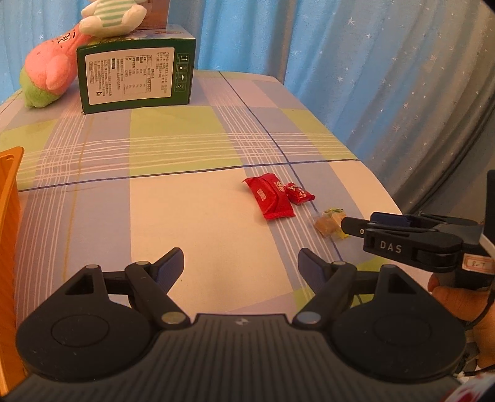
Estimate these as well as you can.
Would you say the red packet at (x=269, y=191) is wider than 6 cm? Answer in JSON.

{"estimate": false}

how far between the red packet at (x=269, y=191) and the green box at (x=145, y=67)
Answer in cm. Answer in JSON.

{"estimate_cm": 28.3}

Find which of the green box and the red packet at (x=269, y=191) lies farther from the camera. Answer in JSON.

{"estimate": "green box"}

What's your best estimate of how long the red packet at (x=269, y=191) is in cm? Answer in JSON.

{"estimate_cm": 5.4}

